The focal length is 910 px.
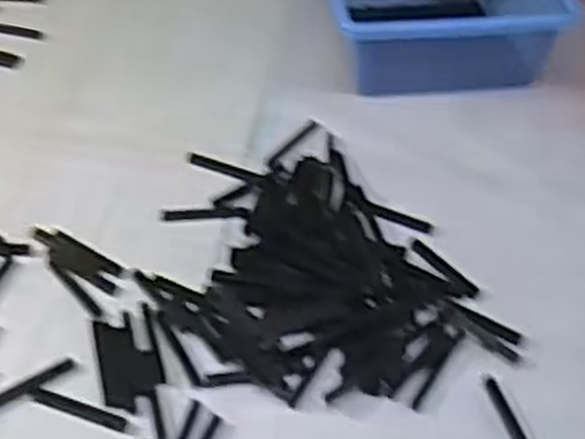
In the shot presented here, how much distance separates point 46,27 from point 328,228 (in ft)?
1.525

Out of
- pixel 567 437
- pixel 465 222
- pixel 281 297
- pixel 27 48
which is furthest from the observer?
pixel 27 48

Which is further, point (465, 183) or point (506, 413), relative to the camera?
point (465, 183)

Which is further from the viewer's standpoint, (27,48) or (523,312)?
(27,48)

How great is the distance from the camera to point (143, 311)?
0.733 metres

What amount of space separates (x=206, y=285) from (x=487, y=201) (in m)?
0.288

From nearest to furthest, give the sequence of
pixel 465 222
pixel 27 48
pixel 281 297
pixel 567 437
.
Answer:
pixel 567 437
pixel 281 297
pixel 465 222
pixel 27 48

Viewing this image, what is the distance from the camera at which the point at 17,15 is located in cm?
105.1

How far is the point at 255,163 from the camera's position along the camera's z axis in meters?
0.857

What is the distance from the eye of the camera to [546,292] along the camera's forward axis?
29.92 inches

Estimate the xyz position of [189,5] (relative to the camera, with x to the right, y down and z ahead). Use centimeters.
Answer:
(-12.5, -26.0, 109.0)

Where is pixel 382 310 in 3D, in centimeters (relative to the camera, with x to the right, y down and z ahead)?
(7.2, 7.1, 73.2)

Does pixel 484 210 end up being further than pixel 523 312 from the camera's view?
Yes

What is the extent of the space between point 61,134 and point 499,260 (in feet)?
1.425

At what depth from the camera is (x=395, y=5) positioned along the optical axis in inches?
42.90

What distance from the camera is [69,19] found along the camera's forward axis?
1054 mm

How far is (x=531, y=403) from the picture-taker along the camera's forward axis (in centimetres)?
67.5

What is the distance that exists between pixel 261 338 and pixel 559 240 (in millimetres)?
289

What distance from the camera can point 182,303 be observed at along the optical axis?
73.7 centimetres

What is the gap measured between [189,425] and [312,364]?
10.1 centimetres

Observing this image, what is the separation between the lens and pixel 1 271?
2.506ft

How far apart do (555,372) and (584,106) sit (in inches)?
13.41

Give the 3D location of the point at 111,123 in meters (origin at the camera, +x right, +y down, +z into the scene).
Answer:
(-0.181, -0.095, 0.904)
